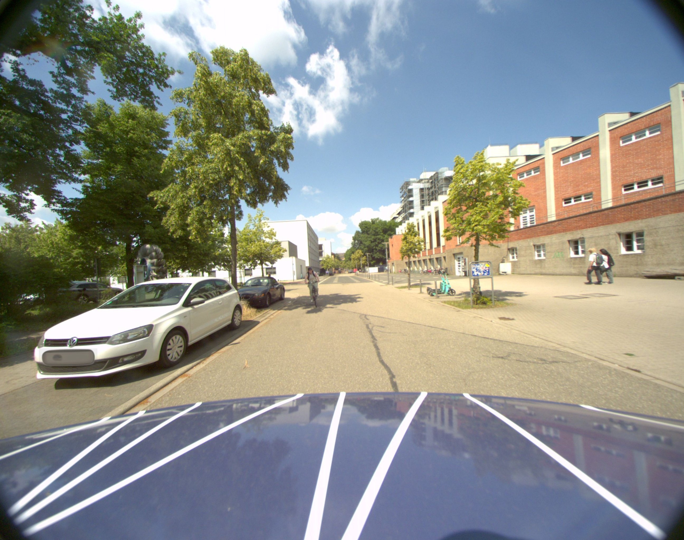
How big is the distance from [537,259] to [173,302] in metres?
24.4

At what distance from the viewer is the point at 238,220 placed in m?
9.50

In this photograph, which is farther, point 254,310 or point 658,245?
point 658,245

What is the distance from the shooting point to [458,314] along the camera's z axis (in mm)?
8077

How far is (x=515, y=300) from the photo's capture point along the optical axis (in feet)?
32.6

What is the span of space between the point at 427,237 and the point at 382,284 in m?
20.5

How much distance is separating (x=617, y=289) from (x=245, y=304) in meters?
16.0

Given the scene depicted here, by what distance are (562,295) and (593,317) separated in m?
4.34

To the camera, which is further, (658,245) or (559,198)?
(559,198)

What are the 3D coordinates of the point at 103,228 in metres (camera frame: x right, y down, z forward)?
(-16.63, -3.03, 16.67)

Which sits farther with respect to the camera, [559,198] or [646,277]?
[559,198]

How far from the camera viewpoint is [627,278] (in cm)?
1336

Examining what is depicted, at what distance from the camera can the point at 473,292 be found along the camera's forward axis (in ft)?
29.1

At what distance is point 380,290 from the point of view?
58.9ft

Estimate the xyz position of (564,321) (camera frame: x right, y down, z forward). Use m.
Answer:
(5.84, 1.28, 6.35)

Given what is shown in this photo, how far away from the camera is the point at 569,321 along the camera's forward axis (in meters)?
6.31

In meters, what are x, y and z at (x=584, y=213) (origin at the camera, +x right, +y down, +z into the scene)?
(18.82, -4.60, 18.70)

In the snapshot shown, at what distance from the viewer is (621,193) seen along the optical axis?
1696 cm

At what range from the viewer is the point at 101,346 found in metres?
3.23

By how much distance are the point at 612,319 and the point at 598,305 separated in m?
2.15

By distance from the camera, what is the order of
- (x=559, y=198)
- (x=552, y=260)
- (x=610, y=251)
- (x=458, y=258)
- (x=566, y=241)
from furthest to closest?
(x=458, y=258), (x=559, y=198), (x=552, y=260), (x=566, y=241), (x=610, y=251)

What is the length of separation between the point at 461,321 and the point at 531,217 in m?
21.2

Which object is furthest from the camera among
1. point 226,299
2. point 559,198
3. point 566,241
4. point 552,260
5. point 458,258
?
point 458,258
